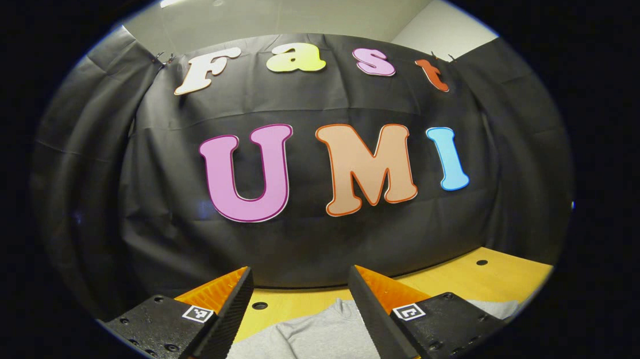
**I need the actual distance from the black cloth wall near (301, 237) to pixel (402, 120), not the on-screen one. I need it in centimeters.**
Roughly 59.1 cm

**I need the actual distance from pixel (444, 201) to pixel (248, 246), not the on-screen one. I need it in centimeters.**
Roughly 70.9 cm

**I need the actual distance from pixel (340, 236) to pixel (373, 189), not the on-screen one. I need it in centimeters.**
Roughly 19.5 cm

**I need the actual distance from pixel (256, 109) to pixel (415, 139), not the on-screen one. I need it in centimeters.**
Roughly 57.7 cm

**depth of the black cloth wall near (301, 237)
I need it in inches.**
Roughly 21.1 in

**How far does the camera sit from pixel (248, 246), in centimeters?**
Roughly 51.2 cm

